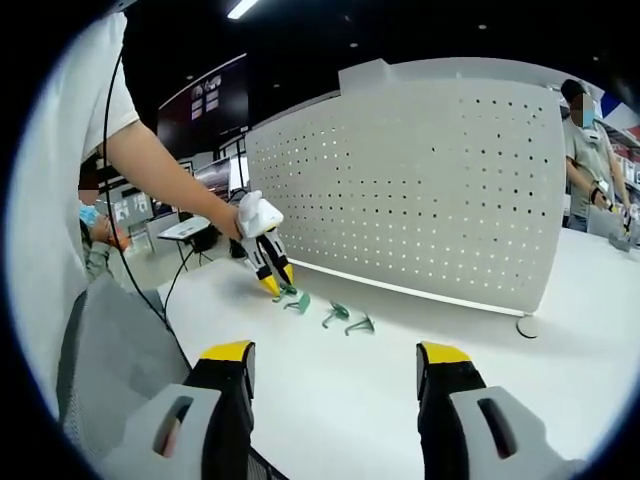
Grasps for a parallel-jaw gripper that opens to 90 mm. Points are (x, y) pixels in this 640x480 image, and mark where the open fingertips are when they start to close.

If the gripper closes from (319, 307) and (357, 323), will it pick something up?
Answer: No

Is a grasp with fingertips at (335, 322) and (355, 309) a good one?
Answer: Yes

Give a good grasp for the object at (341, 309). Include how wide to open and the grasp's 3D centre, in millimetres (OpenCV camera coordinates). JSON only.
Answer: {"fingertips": [[323, 304], [360, 320]], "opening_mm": 81, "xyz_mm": [15, 112, 345]}

